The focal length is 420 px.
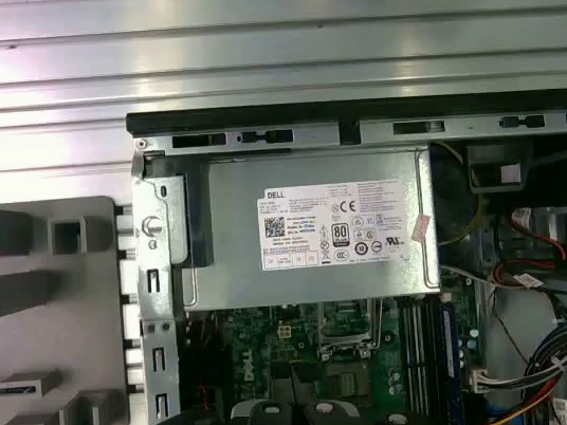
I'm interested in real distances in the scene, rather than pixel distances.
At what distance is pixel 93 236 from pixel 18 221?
2.82 inches

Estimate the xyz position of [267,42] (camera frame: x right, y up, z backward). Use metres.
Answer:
(-0.015, 0.157, -0.390)

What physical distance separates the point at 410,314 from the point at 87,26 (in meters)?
0.388

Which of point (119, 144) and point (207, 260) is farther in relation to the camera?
point (119, 144)

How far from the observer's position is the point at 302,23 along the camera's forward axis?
1.291 feet

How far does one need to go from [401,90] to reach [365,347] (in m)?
0.235

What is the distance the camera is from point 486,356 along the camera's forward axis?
1.202 feet

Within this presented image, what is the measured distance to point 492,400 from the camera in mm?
344

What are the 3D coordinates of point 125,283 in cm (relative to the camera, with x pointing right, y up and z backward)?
(-14.0, -6.3, -36.5)

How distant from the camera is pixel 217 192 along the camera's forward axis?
0.218 meters

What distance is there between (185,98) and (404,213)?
0.242m

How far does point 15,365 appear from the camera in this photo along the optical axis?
34.8cm

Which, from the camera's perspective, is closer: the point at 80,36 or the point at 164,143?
the point at 164,143

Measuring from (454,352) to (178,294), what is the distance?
0.801 ft

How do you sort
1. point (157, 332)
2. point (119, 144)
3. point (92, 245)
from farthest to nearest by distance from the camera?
1. point (119, 144)
2. point (92, 245)
3. point (157, 332)

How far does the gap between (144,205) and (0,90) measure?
27.5 cm

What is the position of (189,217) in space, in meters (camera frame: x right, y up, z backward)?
(-0.046, -0.002, -0.206)

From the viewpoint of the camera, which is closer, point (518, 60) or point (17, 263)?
point (17, 263)

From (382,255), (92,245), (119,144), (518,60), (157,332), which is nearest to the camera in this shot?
(157,332)

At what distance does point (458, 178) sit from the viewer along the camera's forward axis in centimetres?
38.3

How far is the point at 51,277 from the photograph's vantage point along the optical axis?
0.356 metres

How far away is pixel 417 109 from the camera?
8.50 inches

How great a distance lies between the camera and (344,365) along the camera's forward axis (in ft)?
1.168
